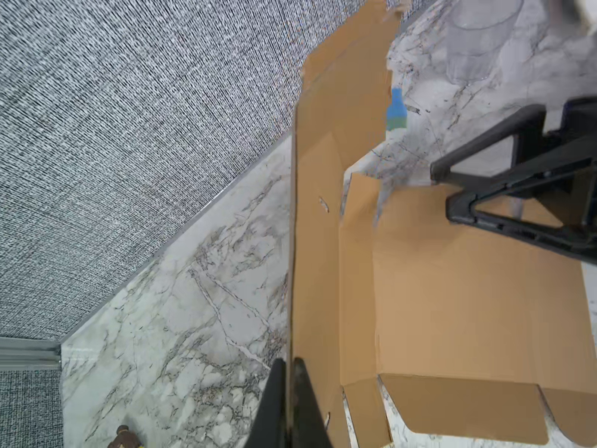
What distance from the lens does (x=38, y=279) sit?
44.6cm

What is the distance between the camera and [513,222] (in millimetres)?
157

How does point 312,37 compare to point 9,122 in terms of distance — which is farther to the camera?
point 312,37

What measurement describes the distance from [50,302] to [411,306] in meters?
0.667

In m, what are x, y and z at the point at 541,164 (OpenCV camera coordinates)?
(0.131, -0.030, 0.143)

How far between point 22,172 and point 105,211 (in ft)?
0.395

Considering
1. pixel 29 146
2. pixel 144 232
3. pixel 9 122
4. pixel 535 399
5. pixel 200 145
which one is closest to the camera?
pixel 535 399

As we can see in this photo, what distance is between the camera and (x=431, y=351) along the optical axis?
0.276m

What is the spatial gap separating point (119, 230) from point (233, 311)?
291 mm

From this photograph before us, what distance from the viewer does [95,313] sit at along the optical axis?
52.2 cm

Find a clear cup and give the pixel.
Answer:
(475, 38)

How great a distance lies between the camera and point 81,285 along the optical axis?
0.499 m

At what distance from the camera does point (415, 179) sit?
1.289 ft

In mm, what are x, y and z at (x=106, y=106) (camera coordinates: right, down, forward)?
(-287, -164, 363)

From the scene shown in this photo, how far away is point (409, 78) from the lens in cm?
47.6

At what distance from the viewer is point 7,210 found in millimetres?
361

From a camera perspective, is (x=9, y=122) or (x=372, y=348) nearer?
(x=372, y=348)

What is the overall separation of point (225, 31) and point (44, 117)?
28.4 cm
